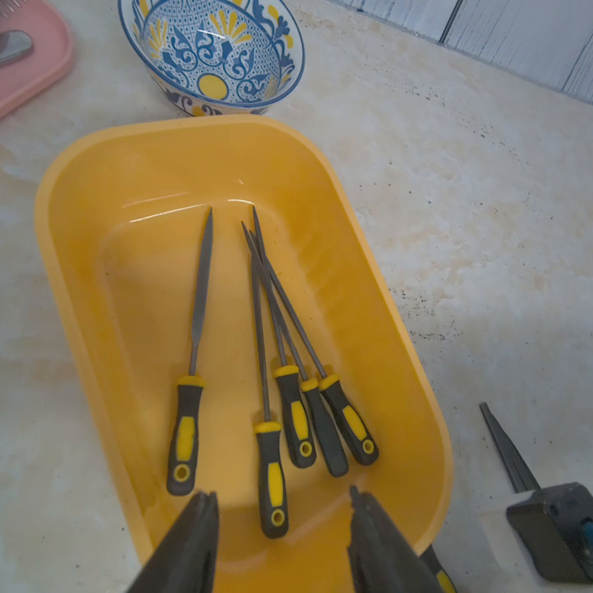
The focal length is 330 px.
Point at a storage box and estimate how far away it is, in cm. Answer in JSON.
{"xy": [86, 267], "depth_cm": 19.5}
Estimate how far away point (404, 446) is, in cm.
20.1
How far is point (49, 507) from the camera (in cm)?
17.2
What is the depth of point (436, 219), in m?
0.327
